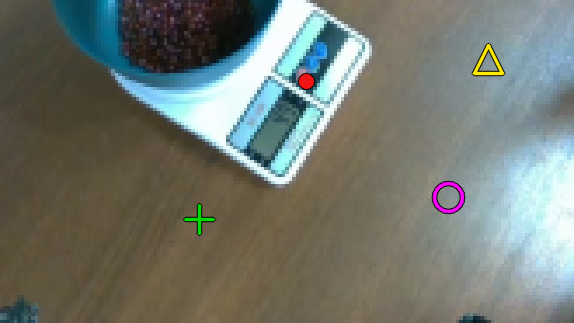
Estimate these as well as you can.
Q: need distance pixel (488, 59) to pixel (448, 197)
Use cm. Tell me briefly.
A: Best guess: 13.5 cm.
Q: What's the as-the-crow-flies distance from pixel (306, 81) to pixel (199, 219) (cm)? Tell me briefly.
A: Approximately 14.8 cm.
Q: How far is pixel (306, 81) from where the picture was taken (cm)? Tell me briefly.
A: Around 38.7 cm.
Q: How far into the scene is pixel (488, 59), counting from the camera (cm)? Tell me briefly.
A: Maybe 42.3 cm.
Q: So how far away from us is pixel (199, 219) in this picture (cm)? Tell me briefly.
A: Roughly 37.0 cm from the viewpoint.
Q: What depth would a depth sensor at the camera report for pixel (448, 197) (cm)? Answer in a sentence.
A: It's roughly 38.8 cm from the lens.
